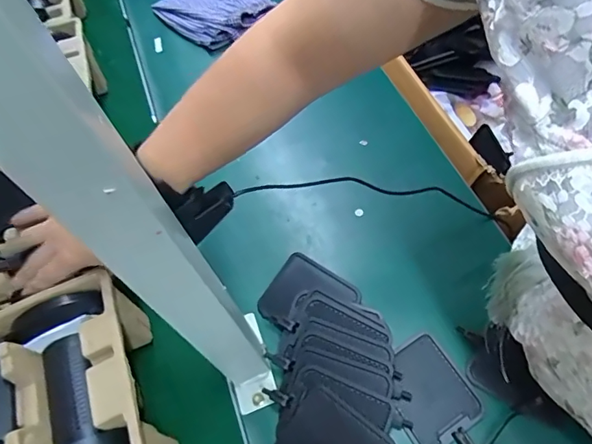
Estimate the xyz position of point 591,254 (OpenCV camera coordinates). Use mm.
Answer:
(134, 15, 203)

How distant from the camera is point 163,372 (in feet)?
1.775

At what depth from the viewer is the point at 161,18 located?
2.811 ft

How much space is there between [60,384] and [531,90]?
0.462 meters

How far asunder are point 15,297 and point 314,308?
282 millimetres

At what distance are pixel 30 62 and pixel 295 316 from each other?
1.241 feet

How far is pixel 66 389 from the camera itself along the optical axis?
1.515 feet

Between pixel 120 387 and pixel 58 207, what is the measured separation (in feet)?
0.778

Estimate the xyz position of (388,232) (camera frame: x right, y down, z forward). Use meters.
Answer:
(0.117, 0.013, 0.586)

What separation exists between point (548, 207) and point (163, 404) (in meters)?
0.446

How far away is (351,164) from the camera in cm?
64.7

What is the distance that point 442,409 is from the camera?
459 mm

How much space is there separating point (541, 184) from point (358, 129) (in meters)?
0.445

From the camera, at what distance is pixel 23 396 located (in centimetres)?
46.2

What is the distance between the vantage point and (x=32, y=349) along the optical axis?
1.553 ft

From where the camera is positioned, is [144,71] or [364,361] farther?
[144,71]

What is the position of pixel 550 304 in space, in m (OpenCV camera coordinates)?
(0.197, 0.064, 0.352)

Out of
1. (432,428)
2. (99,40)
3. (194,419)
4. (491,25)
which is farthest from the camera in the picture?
(99,40)

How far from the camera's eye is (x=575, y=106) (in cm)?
19.0

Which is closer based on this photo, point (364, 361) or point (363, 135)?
point (364, 361)

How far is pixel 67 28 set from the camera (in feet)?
2.365

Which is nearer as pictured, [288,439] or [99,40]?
[288,439]

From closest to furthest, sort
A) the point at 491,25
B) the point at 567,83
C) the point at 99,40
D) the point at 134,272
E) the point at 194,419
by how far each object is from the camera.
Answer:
1. the point at 567,83
2. the point at 491,25
3. the point at 134,272
4. the point at 194,419
5. the point at 99,40
